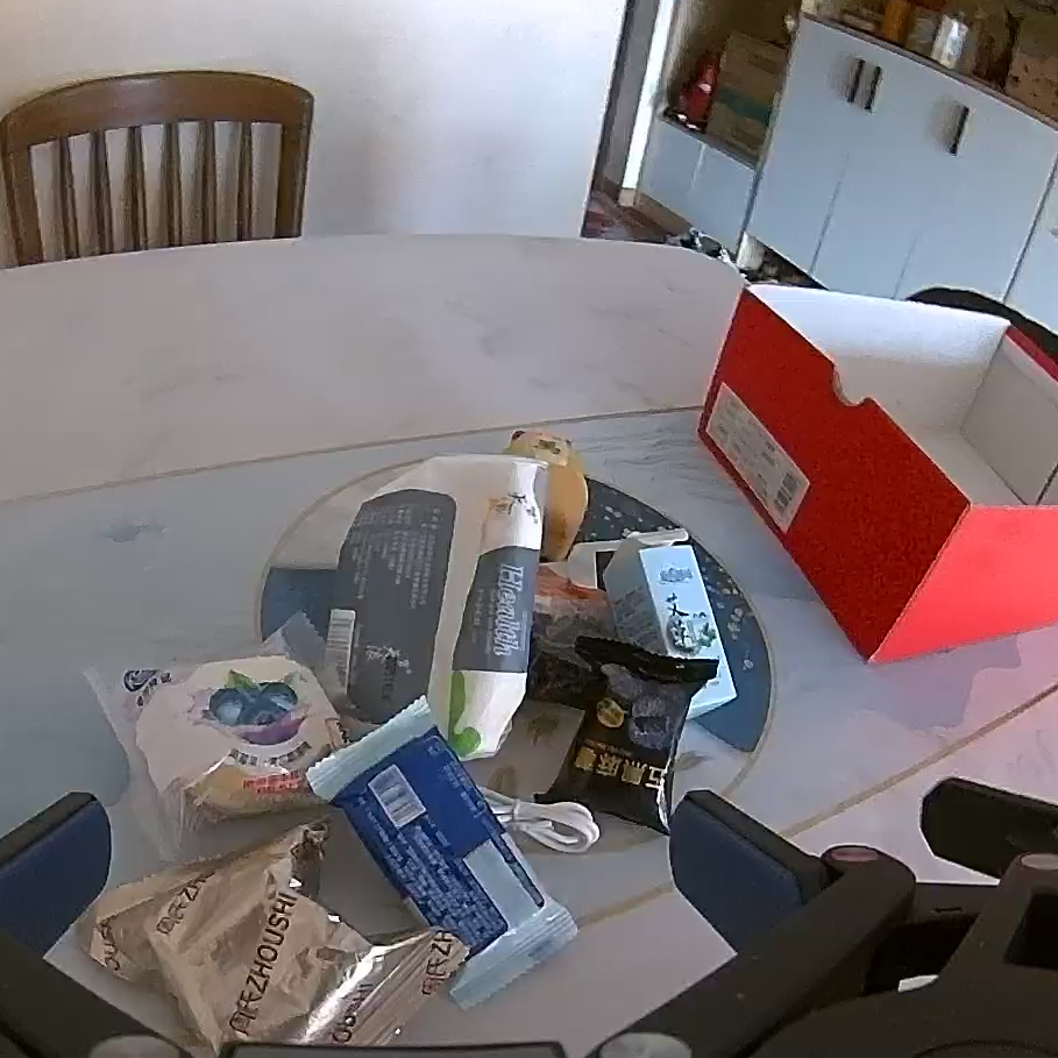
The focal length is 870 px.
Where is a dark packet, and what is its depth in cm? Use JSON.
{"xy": [617, 771], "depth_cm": 31.2}
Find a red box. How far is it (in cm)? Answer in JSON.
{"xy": [1012, 524], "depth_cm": 32.4}
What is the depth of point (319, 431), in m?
0.47
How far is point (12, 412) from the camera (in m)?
0.46
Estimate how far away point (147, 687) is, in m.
0.28
